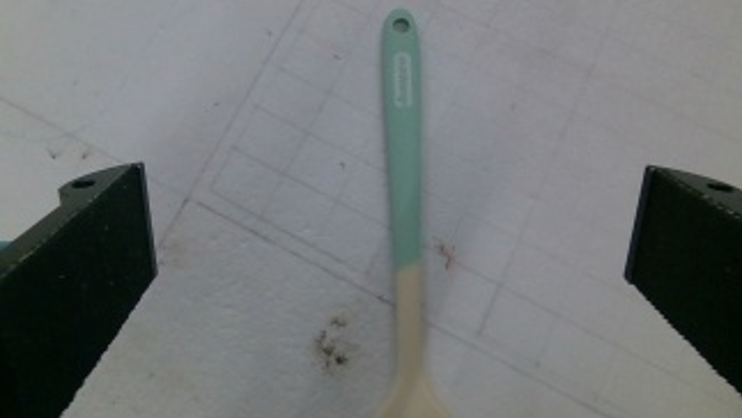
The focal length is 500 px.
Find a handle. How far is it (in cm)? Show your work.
Position in the image: (398, 40)
Edge pixels: (400, 10), (400, 269)
Apparent size = 269 − 10 = 259 px
Actual size ≈ 11.1 cm
Depth = focal length × actual size / apparent size = 500 × 11.1 / 259 = 21.4 cm
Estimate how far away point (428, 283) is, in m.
0.194
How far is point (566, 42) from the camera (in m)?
0.216
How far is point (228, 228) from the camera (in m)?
0.199
